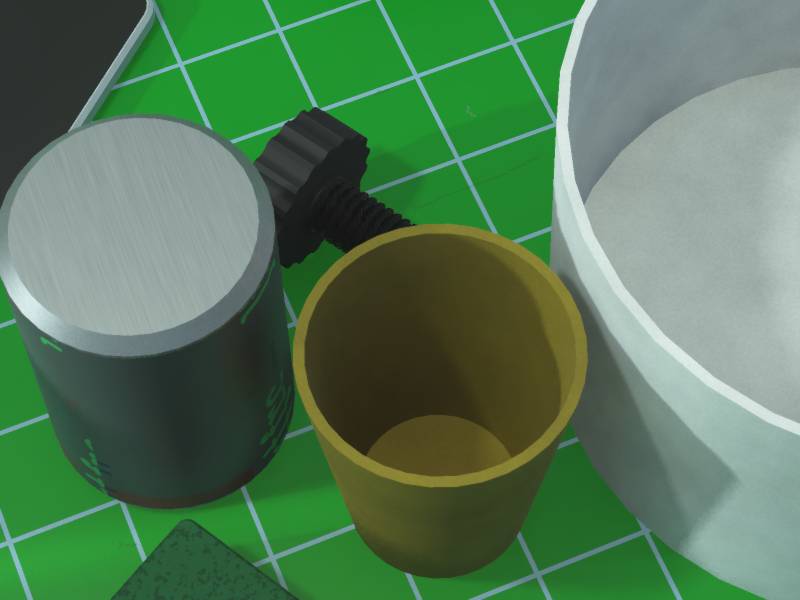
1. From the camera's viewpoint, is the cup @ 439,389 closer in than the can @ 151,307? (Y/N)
N
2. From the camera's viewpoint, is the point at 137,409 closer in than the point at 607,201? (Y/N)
Y
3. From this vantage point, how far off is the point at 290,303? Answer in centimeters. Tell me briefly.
The camera is separated from the point at 290,303 by 70.4 cm.
